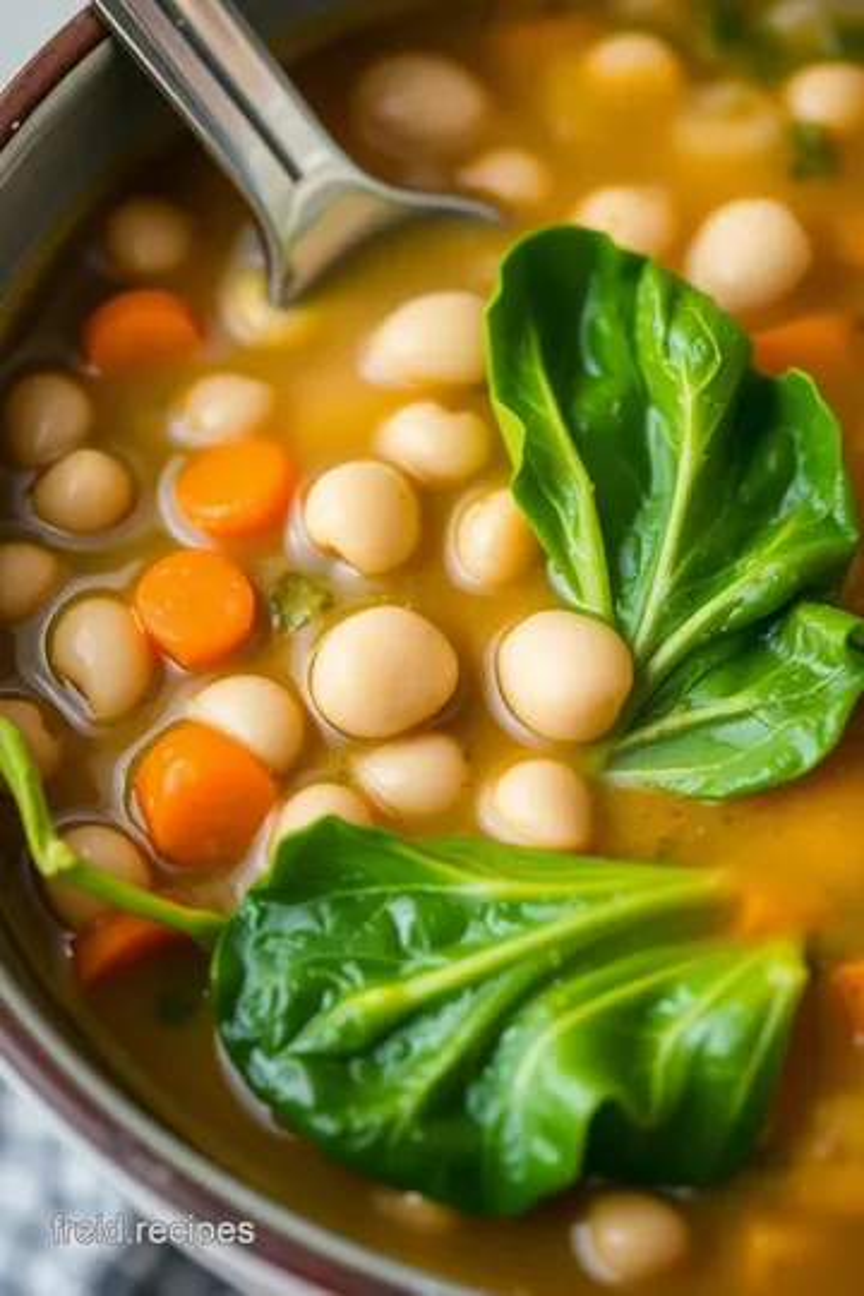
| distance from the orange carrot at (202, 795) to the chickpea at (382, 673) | 0.017 meters. |
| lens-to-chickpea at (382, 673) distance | 0.258 meters. |
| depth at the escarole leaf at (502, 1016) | 0.240 meters. |
